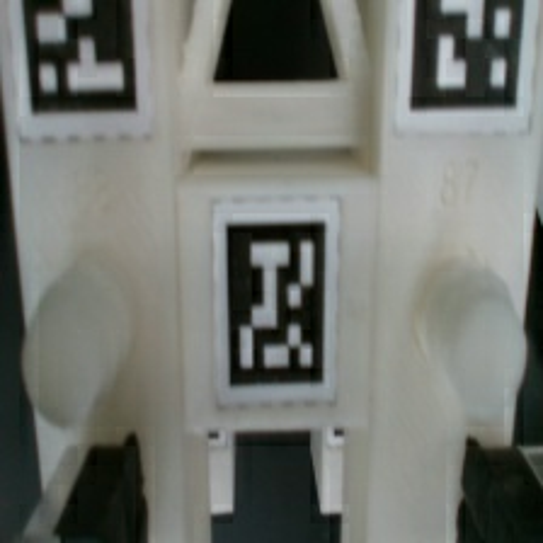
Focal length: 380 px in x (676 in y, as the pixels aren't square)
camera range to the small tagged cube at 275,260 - 0.08 meters
